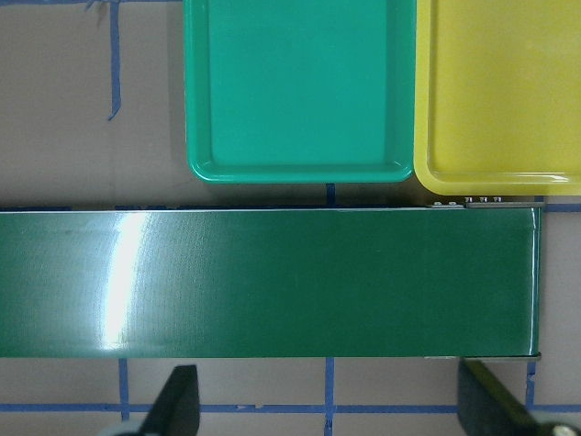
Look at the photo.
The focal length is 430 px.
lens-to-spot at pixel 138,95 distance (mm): 486
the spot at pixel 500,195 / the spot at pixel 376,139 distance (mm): 145
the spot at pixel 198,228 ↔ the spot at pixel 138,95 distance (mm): 181
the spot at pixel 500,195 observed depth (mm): 455
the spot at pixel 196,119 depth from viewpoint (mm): 469
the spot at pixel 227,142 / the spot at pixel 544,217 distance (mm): 373
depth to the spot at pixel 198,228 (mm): 427
